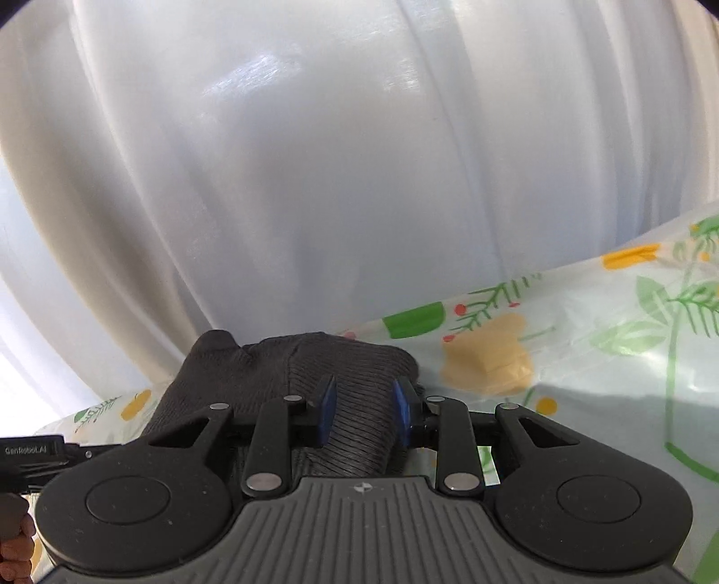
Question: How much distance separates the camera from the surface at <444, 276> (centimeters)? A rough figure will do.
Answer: Maybe 36 centimeters.

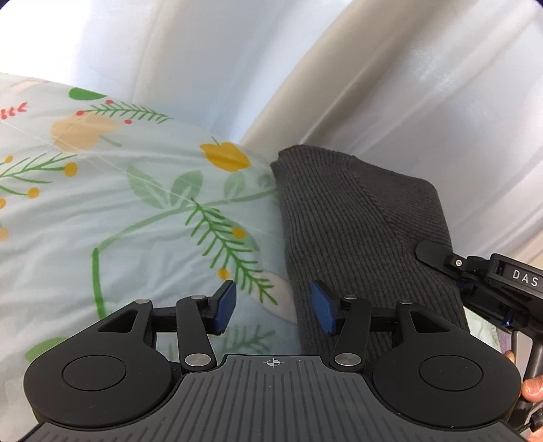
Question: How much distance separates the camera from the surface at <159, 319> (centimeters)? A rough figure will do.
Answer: Maybe 9 centimeters.

